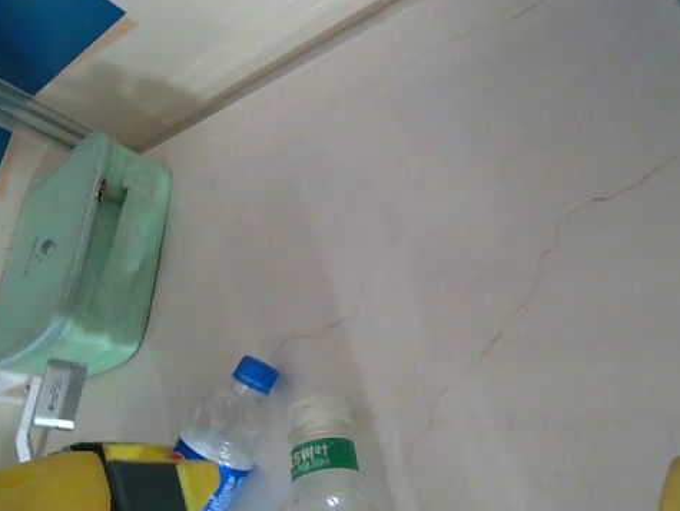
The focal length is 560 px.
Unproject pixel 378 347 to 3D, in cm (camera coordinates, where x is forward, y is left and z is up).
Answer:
(37.7, -2.6, -6.2)

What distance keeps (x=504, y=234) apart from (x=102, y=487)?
0.287m

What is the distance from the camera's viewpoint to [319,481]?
31.1 cm

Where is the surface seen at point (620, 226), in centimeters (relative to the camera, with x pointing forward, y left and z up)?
(29.1, -15.0, 1.5)

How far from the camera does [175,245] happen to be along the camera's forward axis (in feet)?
2.069

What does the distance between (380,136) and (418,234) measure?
10.7 cm

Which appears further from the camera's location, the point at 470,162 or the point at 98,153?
the point at 98,153

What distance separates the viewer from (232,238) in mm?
554

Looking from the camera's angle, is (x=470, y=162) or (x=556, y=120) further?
(x=470, y=162)

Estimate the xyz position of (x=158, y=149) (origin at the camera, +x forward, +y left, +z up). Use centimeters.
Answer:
(75.9, 23.7, 13.8)

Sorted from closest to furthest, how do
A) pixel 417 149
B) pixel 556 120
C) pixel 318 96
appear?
1. pixel 556 120
2. pixel 417 149
3. pixel 318 96

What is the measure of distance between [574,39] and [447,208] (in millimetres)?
134

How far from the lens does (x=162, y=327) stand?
58.7cm

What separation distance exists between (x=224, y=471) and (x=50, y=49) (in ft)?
1.818

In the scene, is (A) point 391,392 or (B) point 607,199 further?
(A) point 391,392

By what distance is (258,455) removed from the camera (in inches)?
16.52

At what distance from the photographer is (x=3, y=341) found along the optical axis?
62.0 centimetres

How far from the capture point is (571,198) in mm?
318

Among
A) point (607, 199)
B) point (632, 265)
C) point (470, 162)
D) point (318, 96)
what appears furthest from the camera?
point (318, 96)

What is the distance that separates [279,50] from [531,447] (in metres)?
0.502

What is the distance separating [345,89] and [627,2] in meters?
0.244

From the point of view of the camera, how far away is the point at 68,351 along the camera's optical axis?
581 millimetres

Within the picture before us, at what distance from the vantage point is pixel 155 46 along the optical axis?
0.654 meters
